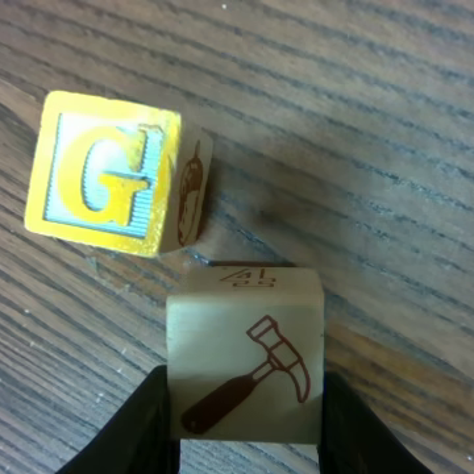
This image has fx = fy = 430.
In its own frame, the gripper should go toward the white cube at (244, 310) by 0.1 in left and 1.0 in up.
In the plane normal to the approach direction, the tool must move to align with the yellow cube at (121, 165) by 1.1 in left and 1.9 in up.
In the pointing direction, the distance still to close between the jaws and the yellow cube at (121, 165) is 0.4 in.
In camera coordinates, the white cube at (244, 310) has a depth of 3.2 in.
